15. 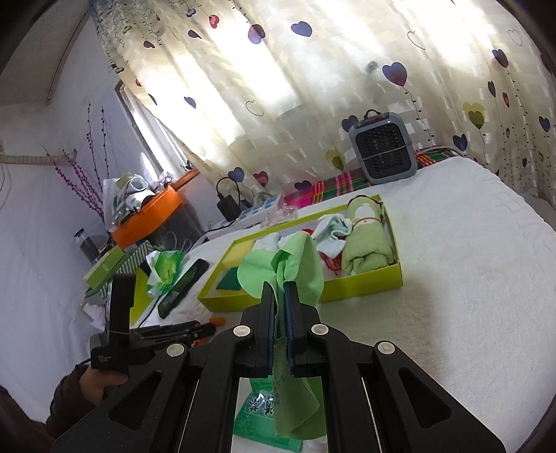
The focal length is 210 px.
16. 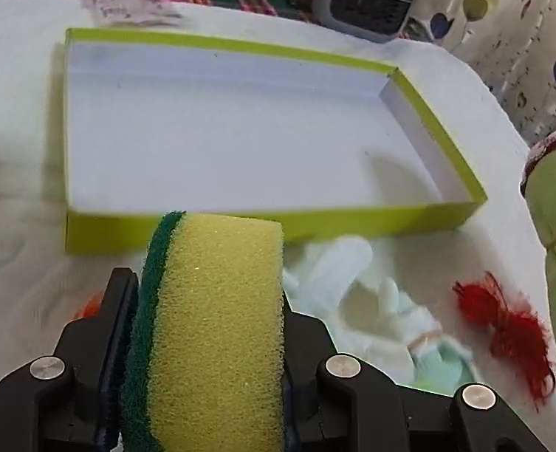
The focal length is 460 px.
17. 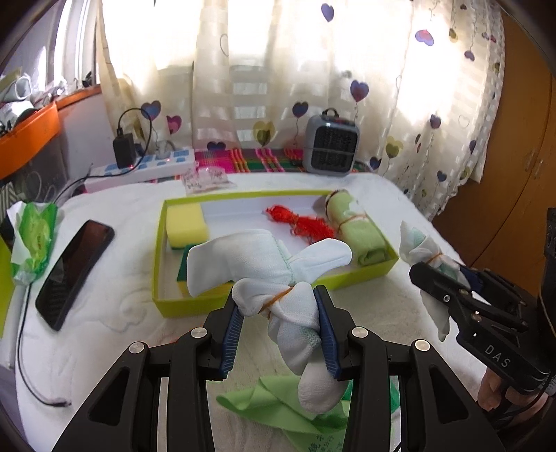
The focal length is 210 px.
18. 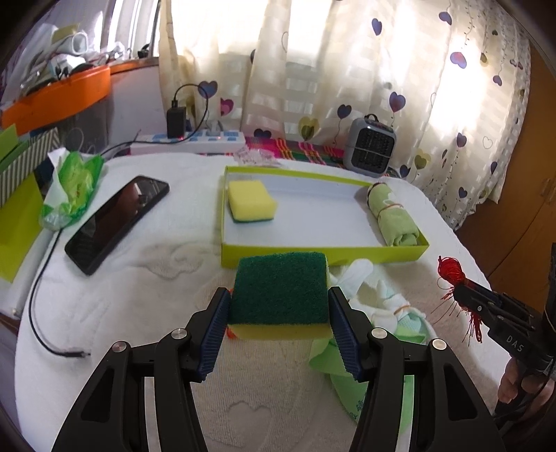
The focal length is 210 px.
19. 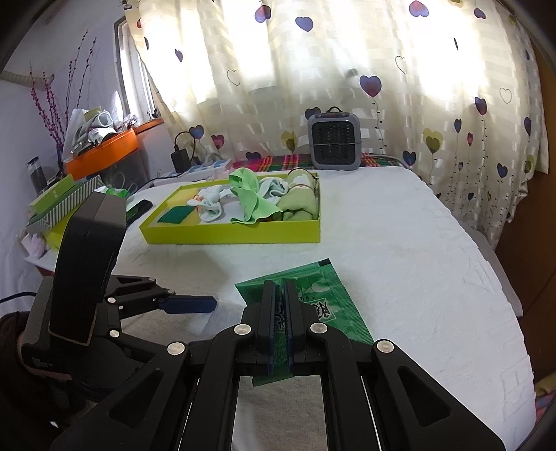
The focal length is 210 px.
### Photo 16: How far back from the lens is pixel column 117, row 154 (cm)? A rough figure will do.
24

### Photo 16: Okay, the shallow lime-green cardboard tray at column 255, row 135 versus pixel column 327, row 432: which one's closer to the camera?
pixel column 327, row 432

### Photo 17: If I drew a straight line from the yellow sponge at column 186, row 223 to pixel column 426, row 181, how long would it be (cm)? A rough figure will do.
96

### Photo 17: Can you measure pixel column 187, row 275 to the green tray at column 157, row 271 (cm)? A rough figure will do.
9

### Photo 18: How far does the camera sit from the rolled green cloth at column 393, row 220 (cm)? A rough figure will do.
27

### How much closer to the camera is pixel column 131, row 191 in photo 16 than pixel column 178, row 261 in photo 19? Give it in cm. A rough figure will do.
4

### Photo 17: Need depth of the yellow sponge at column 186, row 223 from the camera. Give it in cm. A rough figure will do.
23

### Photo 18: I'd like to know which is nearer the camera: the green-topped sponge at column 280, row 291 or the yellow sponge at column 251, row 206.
green-topped sponge

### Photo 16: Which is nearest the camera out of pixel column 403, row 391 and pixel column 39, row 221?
pixel column 403, row 391

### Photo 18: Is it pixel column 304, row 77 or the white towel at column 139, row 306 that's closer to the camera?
white towel at column 139, row 306

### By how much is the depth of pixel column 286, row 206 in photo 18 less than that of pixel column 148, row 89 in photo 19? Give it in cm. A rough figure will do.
30

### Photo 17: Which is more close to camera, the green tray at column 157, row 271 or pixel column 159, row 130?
green tray at column 157, row 271

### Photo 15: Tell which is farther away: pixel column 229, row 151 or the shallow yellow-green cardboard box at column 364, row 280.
pixel column 229, row 151

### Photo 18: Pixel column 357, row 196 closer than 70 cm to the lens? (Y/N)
Y.

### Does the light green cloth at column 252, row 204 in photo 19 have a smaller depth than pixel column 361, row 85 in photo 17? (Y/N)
Y.

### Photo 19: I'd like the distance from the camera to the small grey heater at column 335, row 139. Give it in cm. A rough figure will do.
42

